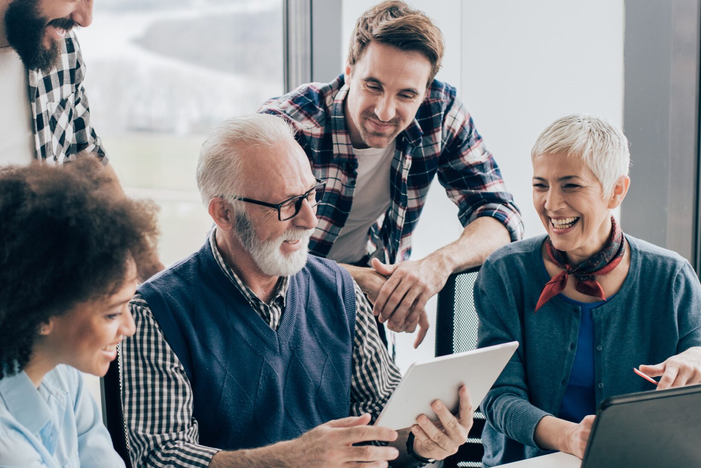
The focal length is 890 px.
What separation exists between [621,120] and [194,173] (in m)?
1.62

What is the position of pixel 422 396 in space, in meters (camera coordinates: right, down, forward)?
(0.13, 0.29, 1.61)

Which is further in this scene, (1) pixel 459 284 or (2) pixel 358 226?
(2) pixel 358 226

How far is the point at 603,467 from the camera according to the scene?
1.39 meters

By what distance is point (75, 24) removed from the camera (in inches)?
81.7

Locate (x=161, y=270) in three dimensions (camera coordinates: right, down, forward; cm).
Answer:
(-41, 8, 193)

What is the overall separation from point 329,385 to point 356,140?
36.4 inches

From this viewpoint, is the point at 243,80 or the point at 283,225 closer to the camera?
the point at 283,225

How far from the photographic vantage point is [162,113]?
350 centimetres

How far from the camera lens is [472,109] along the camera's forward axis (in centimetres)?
386

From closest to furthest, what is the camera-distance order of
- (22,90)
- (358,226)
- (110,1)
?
1. (22,90)
2. (358,226)
3. (110,1)

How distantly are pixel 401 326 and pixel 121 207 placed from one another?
1123mm

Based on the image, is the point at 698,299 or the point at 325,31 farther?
the point at 325,31

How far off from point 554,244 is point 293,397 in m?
0.72

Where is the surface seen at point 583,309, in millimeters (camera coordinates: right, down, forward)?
(523, 170, 2068)

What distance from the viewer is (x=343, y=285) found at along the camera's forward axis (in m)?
2.06

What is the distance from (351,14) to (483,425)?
1923 millimetres

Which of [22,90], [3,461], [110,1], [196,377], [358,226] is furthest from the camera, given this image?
[110,1]

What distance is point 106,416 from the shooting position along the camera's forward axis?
171 centimetres

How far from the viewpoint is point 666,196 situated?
3.05 metres

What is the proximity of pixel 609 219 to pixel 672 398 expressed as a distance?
86cm

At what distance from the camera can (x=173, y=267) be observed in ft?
6.21

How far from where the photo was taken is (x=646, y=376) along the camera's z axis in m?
1.78
